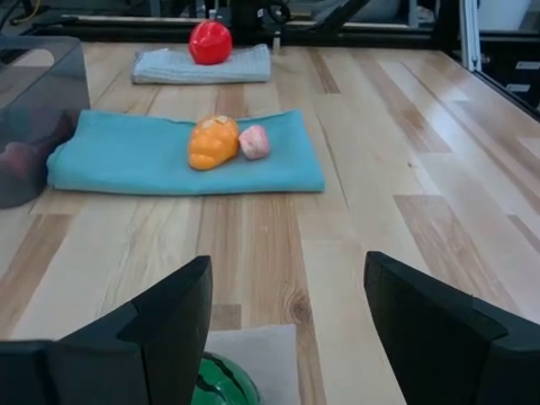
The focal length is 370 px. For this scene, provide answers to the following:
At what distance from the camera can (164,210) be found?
0.965 feet

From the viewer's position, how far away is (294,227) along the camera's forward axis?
0.29 meters

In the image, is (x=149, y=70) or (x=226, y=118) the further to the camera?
(x=149, y=70)

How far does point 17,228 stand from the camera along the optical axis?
267 millimetres

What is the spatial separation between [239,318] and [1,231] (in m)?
0.20

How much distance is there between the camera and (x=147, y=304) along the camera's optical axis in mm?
71

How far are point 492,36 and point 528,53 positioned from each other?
0.08 m

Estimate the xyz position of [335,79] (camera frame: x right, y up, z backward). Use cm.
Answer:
(9.8, 18.4, -55.1)

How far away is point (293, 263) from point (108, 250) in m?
0.13

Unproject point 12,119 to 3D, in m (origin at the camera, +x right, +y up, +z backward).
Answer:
(-0.191, 0.061, -0.260)

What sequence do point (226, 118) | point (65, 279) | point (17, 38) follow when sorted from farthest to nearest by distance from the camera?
point (17, 38) > point (226, 118) > point (65, 279)

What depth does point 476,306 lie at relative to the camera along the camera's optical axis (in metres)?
0.07

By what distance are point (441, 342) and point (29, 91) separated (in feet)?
1.05

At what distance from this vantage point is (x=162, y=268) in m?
0.25

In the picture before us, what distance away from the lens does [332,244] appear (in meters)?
0.28

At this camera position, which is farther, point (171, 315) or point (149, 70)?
point (149, 70)

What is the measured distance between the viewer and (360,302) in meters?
0.24
